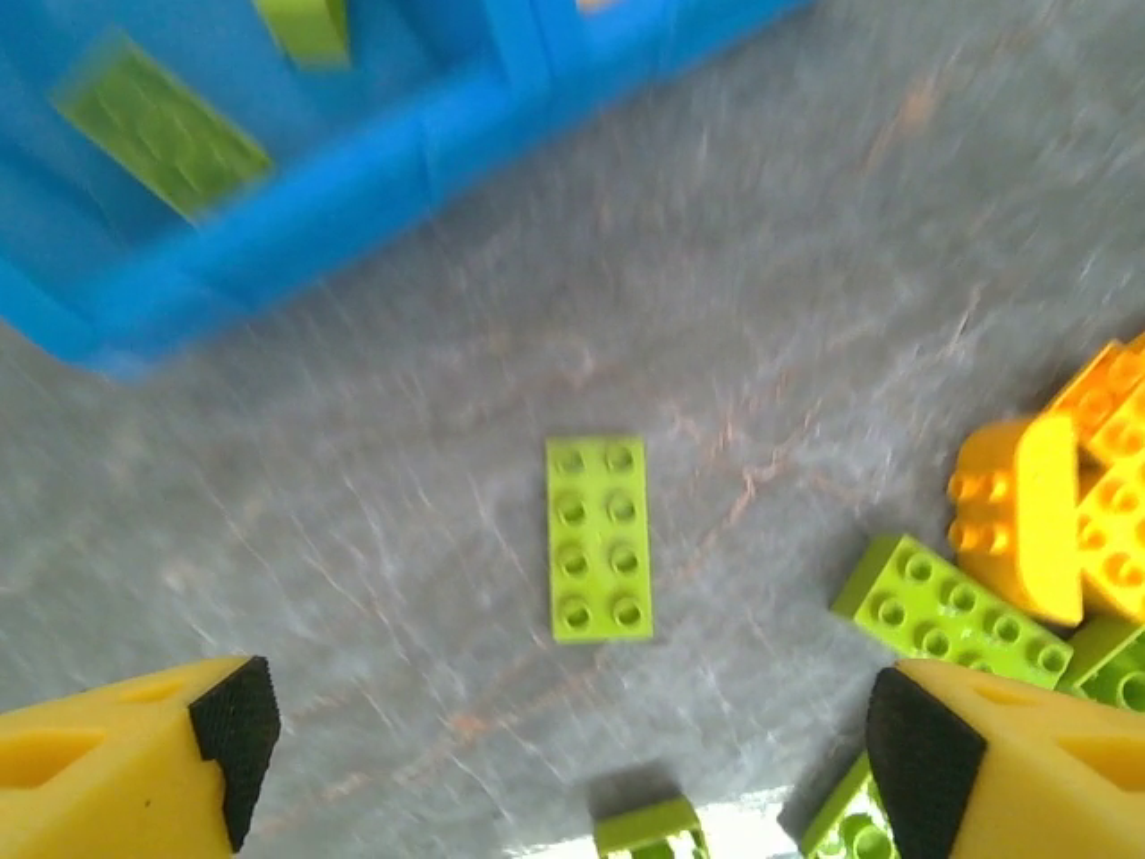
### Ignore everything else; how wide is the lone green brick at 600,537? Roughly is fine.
32 mm

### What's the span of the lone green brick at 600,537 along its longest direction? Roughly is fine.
65 mm

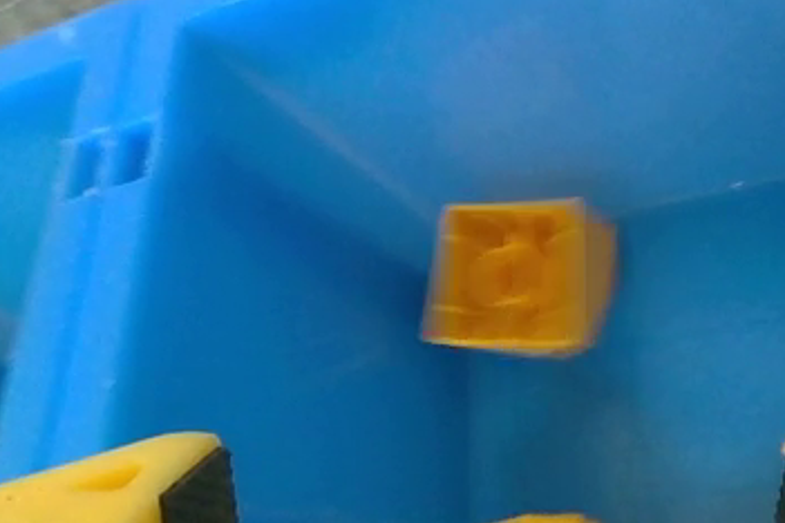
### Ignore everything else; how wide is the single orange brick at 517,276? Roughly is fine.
43 mm

